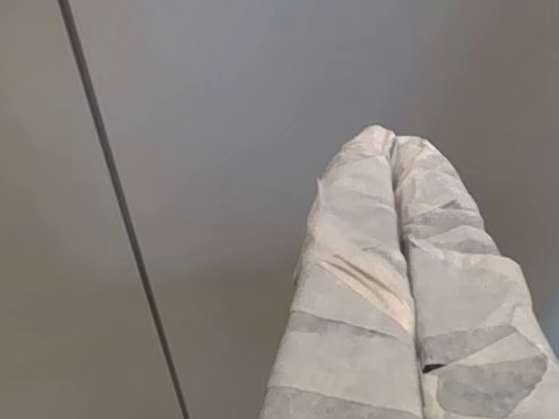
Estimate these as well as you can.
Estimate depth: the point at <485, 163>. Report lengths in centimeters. 51.8 centimeters
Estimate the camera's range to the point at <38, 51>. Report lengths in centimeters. 38.0 centimeters
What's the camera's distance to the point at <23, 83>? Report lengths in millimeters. 390 millimeters
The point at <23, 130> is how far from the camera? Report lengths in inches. 16.2 inches
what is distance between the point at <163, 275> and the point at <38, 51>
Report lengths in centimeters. 19.9 centimeters
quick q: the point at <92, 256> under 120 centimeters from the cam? Yes
